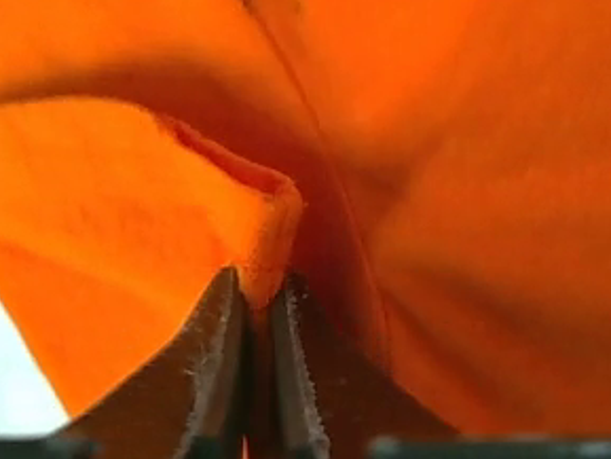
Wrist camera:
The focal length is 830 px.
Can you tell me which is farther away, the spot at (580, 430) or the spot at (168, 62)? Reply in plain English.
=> Farther: the spot at (168, 62)
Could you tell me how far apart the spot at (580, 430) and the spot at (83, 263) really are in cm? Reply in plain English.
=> Estimated: 12.6 cm.
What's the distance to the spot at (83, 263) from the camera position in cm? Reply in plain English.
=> Depth: 20.5 cm.
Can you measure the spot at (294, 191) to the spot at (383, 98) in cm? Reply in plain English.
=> I get 2.3 cm.
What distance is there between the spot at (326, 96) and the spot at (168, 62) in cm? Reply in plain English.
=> About 4.3 cm, straight-line.
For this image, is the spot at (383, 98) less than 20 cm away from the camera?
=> yes
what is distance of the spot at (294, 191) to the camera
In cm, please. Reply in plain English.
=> It's about 14.6 cm away.
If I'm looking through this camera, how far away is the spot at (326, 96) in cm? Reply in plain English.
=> It's roughly 14.4 cm from the lens.
